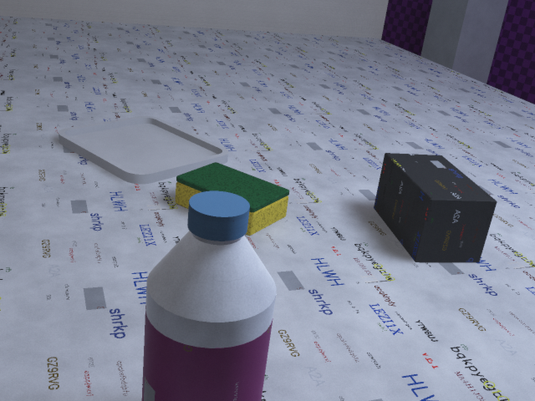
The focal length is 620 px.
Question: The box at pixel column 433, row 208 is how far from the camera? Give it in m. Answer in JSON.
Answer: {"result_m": 0.572}

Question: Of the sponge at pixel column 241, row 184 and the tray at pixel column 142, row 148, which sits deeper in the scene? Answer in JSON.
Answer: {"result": "tray"}

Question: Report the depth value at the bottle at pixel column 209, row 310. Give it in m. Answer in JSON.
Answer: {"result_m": 0.294}

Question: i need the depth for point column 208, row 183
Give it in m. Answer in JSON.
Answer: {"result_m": 0.632}

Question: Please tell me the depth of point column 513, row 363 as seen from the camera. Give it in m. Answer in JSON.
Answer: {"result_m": 0.467}

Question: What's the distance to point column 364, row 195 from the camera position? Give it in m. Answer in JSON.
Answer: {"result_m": 0.734}

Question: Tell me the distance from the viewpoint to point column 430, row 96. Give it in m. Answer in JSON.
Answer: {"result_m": 1.237}

